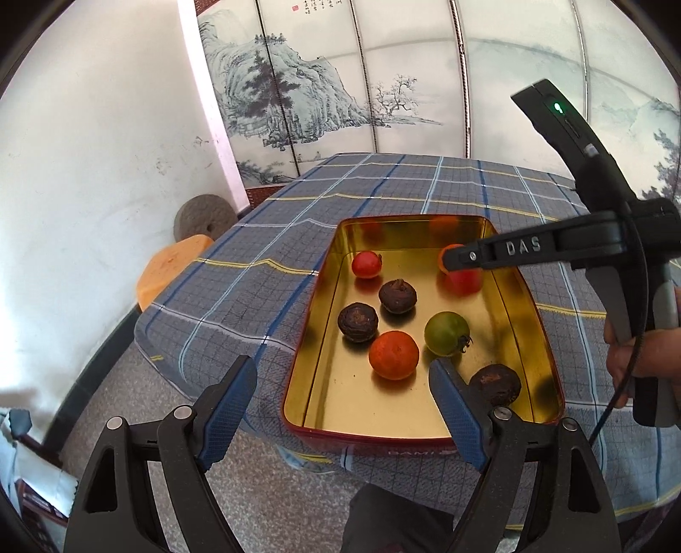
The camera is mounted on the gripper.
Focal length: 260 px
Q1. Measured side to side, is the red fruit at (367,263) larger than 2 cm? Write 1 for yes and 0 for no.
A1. 1

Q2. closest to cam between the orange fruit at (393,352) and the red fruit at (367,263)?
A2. orange fruit

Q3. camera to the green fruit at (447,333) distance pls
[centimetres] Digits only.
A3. 18.0

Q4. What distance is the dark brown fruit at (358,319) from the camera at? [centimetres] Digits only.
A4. 21.9

